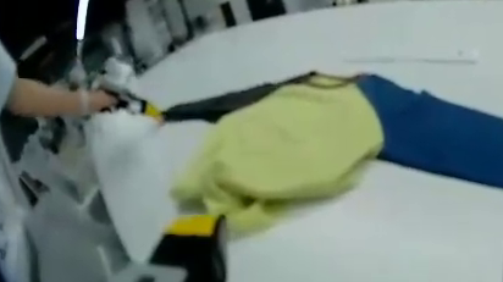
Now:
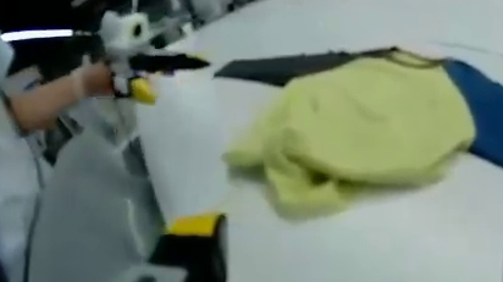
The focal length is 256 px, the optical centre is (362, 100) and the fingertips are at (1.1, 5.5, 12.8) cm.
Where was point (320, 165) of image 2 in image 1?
[244, 189]
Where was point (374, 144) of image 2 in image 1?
[291, 165]
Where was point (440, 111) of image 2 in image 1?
[351, 125]
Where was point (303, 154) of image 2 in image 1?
[229, 182]
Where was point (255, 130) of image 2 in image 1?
[193, 165]
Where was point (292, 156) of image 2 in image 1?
[221, 185]
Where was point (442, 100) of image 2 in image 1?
[354, 114]
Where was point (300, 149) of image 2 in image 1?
[226, 178]
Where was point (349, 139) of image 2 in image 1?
[270, 163]
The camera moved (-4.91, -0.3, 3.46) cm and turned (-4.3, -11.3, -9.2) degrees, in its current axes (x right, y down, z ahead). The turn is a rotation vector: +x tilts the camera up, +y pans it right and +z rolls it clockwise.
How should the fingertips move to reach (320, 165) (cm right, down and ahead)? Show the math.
Match in image 1: (244, 189)
Lens distortion: too large to triangulate
Depth by eye ≈ 24.5 cm
Right of the camera ≈ -4.1 cm
Down from the camera ≈ 6.4 cm
Offset = (right, down, depth) - fingertips = (-4.1, 6.4, 24.5) - (1.1, 5.5, 12.8) = (-5.2, 0.9, 11.7) cm
If I closed now, would that point be between the fingertips? no
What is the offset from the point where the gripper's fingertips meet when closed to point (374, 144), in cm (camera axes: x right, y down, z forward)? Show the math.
Match in image 1: (291, 165)
Lens distortion: too large to triangulate
Depth by eye ≈ 28.6 cm
Right of the camera = (x - centre x) × depth / focal length = (374 - 362) × 28.6 / 256 = 1.3 cm
Down from the camera = (y - centre y) × depth / focal length = (144 - 100) × 28.6 / 256 = 4.9 cm
Offset = (right, down, depth) - fingertips = (1.3, 4.9, 28.6) - (1.1, 5.5, 12.8) = (0.2, -0.6, 15.8) cm
If I closed now, would that point be between the fingertips? no
